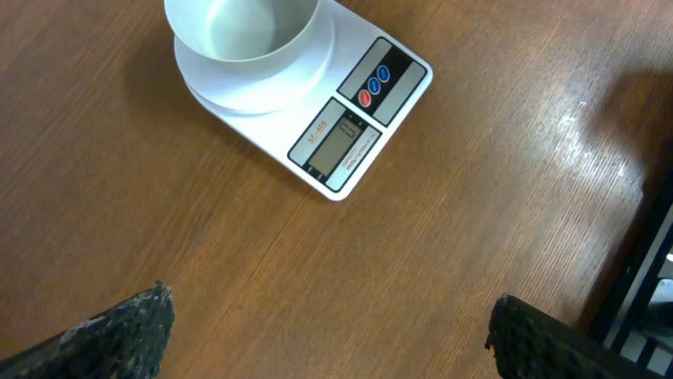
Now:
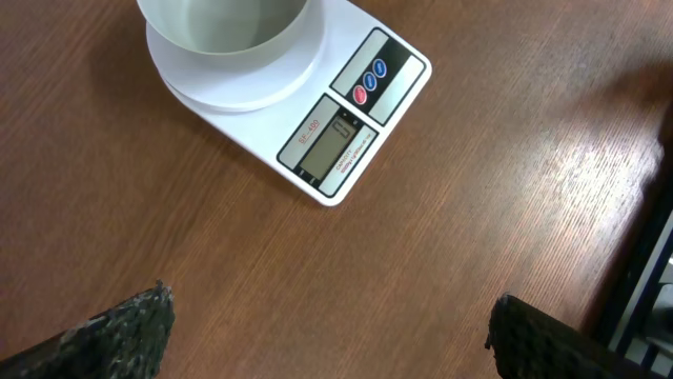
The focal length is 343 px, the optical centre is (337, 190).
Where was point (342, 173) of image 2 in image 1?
[347, 170]
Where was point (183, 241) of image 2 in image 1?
[202, 232]
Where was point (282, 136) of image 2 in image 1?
[292, 136]
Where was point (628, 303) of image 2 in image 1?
[625, 297]
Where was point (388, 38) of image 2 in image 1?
[391, 46]
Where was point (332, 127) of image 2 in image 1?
[339, 128]
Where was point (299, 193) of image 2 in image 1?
[308, 188]
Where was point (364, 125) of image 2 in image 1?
[368, 126]
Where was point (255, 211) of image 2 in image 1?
[267, 204]
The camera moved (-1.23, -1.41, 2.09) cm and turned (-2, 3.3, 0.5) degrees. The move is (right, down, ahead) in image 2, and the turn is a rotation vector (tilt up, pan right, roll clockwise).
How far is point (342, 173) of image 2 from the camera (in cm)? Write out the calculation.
In image 1: (347, 170)
Lens distortion: small
With the camera's turn undone = (347, 170) rotated by (2, -3.3, -0.5) degrees = (327, 158)
Disparity in x = 327 - 342 = -15 px
Pixels from centre = 327 - 337 = -10 px
Depth = (focal length · move right - pixels from centre · move ahead) / disparity = (343 · (-1.23) - (-10) · 2.09) / (-15) = (-421.89 - (-20.9)) / (-15) = -400.99 / (-15) = 26.7 cm
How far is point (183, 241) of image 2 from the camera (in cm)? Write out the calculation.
In image 1: (202, 232)
Lens distortion: small
With the camera's turn undone = (202, 232) rotated by (2, -3.3, -0.5) degrees = (180, 222)
Disparity in y = 222 - 241 = -19 px
Pixels from centre = 222 - 190 = 32 px
Depth = (focal length · move down - pixels from centre · move ahead) / disparity = (343 · (-1.41) - 32 · 2.09) / (-19) = (-483.63 - 66.88) / (-19) = -550.51 / (-19) = 29.0 cm
